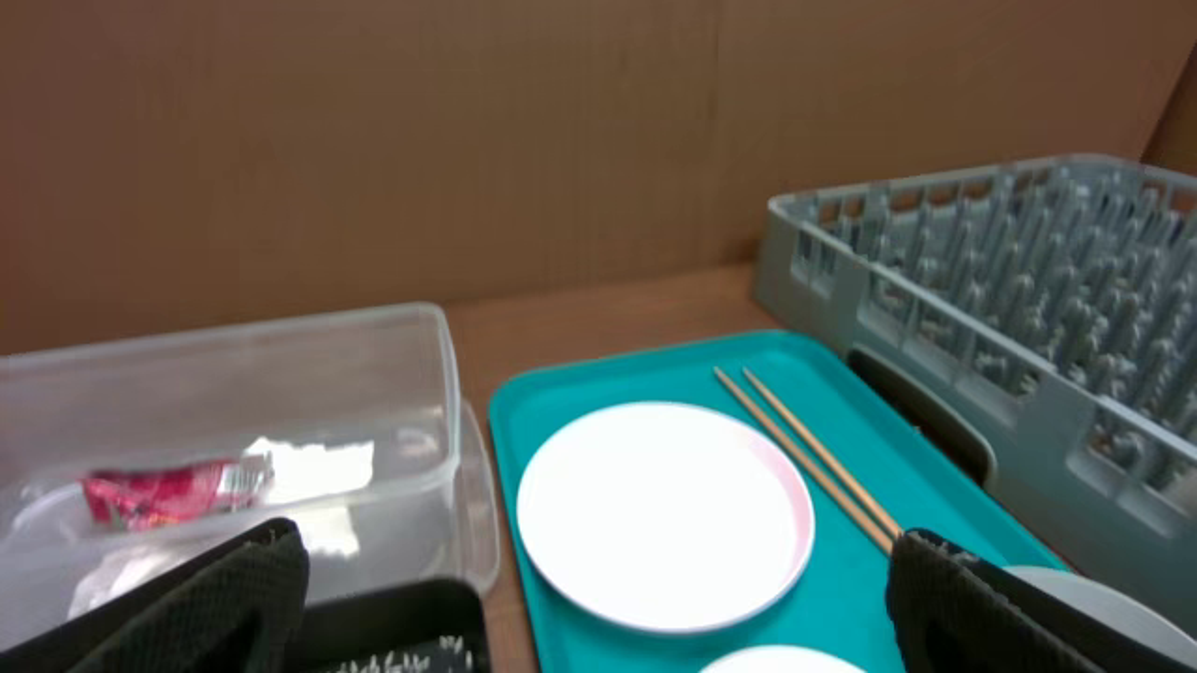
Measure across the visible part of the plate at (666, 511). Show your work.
Real size ≈ 18.5 cm
Opposite edges: (517, 517), (812, 517)
Size in the image = 812 - 517 = 295 px
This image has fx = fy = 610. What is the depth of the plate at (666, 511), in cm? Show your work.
Depth = focal length × real size / size in the image = 610 × 18.5 / 295 = 38.3 cm
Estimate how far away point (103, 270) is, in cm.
55.2
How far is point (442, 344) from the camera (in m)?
0.40
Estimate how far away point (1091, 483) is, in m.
0.36
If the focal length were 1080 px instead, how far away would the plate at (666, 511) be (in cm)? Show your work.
Depth = focal length × real size / size in the image = 1080 × 18.5 / 295 = 67.7 cm
